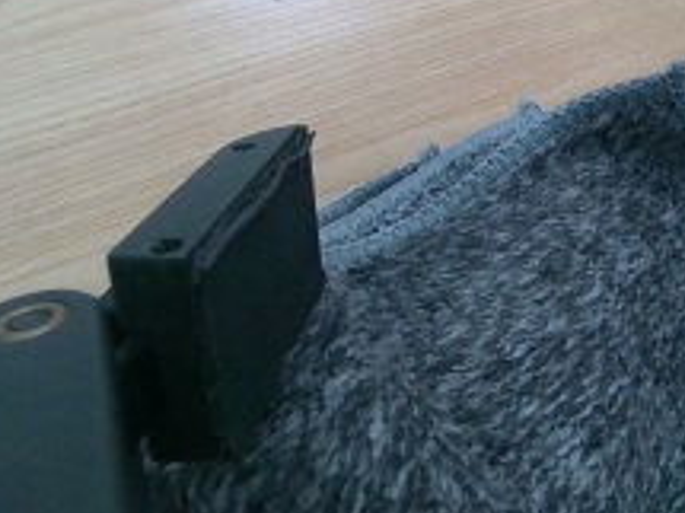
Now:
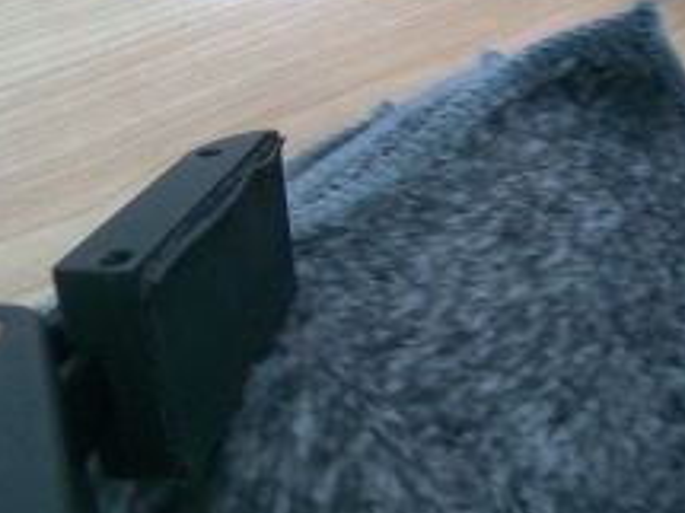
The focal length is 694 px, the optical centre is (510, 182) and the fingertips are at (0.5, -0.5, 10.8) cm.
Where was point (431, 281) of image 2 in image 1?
[475, 312]
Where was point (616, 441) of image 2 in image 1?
[643, 468]
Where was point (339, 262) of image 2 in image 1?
[391, 291]
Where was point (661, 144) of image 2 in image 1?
out of view
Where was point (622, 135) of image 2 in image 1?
[652, 185]
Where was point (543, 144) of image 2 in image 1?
[580, 191]
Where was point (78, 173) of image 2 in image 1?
[147, 200]
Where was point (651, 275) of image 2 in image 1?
[677, 316]
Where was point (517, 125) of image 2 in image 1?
[557, 173]
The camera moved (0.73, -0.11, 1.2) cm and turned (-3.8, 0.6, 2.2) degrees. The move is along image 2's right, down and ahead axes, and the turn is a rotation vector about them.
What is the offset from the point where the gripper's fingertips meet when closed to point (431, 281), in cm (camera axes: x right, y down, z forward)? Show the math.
Same point in image 1: (475, 312)
Lens distortion: small
Without the rotation = (475, 312) rotated by (3.8, -0.6, -2.2) degrees = (472, 266)
Parallax in x = 472 − 431 = 41 px
Pixels from centre = 472 − 510 = -38 px
Depth = (focal length × move right − pixels from centre × move ahead) / parallax = (694 × 0.73 − (-38) × 1.2) / 41 = (506.62 − (-45.6)) / 41 = 552.22 / 41 = 13.5 cm
Right of the camera = (x − centre x) × depth / focal length = (431 − 510) × 13.5 / 694 = -1.5 cm
Down from the camera = (y − centre y) × depth / focal length = (281 − 182) × 13.5 / 694 = 1.9 cm
From the fingertips = (right, down, depth) − fingertips = (-1.5, 1.9, 13.5) − (0.5, -0.5, 10.8) = (-2.0, 2.4, 2.7) cm
Between the fingers? no
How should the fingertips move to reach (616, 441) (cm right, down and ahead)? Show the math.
Same point in image 1: (643, 468)
Lens distortion: small
Without the rotation = (643, 468) rotated by (3.8, -0.6, -2.2) degrees = (642, 410)
Parallax in y = 410 − 441 = -31 px
Pixels from centre = 410 − 182 = 228 px
Depth = (focal length × move down − pixels from centre × move ahead) / parallax = (694 × (-0.11) − 228 × 1.2) / (-31) = (-76.34 − 273.6) / (-31) = -349.94 / (-31) = 11.3 cm
Right of the camera = (x − centre x) × depth / focal length = (616 − 510) × 11.3 / 694 = 1.7 cm
Down from the camera = (y − centre y) × depth / focal length = (441 − 182) × 11.3 / 694 = 4.2 cm
From the fingertips = (right, down, depth) − fingertips = (1.7, 4.2, 11.3) − (0.5, -0.5, 10.8) = (1.2, 4.7, 0.5) cm
Between the fingers? no
